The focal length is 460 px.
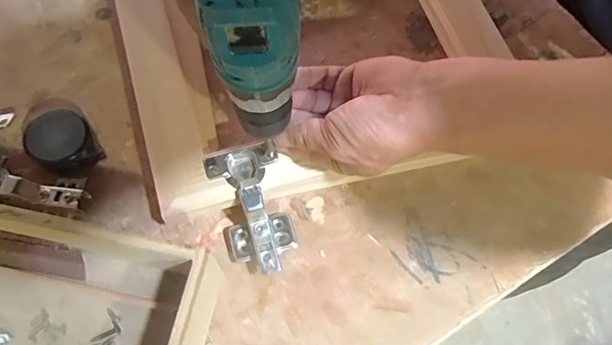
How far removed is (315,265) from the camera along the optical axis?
0.401m

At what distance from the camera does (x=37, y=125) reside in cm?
41.0

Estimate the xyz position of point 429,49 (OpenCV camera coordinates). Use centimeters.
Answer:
(13.4, -13.3, 49.8)

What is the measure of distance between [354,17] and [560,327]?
1051 mm

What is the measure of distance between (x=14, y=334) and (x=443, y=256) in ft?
1.177

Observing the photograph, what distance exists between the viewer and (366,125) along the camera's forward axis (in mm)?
313

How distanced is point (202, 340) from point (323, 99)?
8.63 inches

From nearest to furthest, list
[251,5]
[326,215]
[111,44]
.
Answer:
[251,5] → [326,215] → [111,44]

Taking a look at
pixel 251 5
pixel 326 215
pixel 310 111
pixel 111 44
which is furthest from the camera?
pixel 111 44

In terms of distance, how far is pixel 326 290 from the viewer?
39.4 cm

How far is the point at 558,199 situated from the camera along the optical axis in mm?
431

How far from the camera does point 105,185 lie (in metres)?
0.415

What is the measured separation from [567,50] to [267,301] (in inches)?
16.31

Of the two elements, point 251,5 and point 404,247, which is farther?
point 404,247

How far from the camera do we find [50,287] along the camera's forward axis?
374mm

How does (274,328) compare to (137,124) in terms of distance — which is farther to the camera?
(137,124)

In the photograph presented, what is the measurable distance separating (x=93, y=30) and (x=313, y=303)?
358 millimetres

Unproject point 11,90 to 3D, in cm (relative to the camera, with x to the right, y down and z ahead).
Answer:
(-28.5, -7.9, 44.5)

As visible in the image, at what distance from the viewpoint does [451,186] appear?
438 millimetres

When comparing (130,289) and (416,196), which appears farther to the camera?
(416,196)

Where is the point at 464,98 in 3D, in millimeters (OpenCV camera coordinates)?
(102, -48, 296)

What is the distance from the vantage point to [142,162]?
431mm

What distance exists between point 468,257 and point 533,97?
0.582ft
